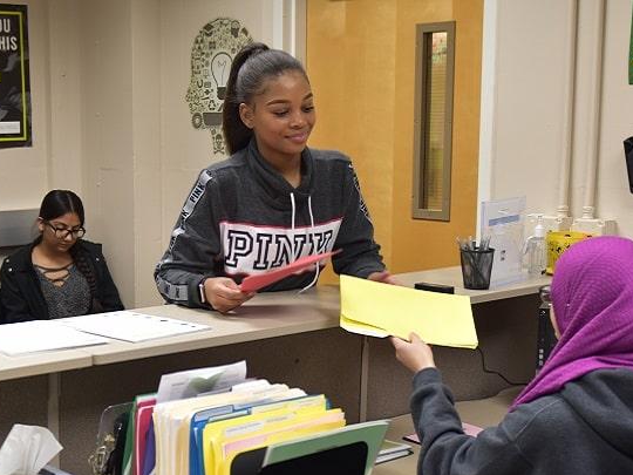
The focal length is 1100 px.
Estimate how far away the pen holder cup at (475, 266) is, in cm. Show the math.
Edge pixels: (477, 248), (477, 290)
Actual size ~ 10.0 cm
Size in pixels = 290 - 248 = 42 px
Depth = focal length * actual size / size in pixels = 1100 * 10.0 / 42 = 261.9 cm
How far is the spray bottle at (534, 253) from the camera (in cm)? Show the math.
Edge pixels: (536, 223), (534, 277)
Actual size ~ 14.5 cm
Size in pixels = sqrt((536 - 534)**2 + (277 - 223)**2) = 54 px
Depth = focal length * actual size / size in pixels = 1100 * 14.5 / 54 = 295.4 cm
